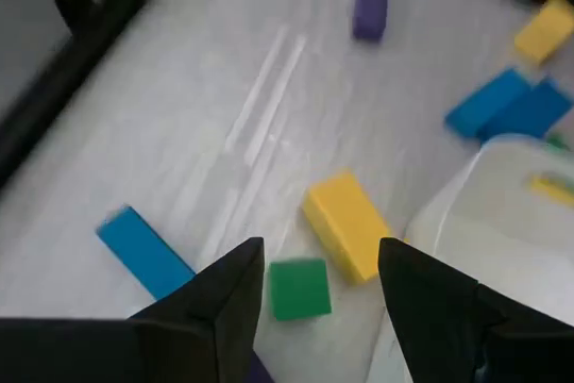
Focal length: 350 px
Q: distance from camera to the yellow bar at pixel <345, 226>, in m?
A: Approximately 0.195 m.
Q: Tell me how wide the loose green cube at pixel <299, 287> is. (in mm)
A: Approximately 31 mm.
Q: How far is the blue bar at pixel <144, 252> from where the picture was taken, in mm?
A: Approximately 193 mm.
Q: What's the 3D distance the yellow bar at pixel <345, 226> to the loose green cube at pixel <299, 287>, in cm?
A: Approximately 4.4 cm.
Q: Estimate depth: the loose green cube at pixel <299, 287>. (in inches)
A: Approximately 7.1 in.
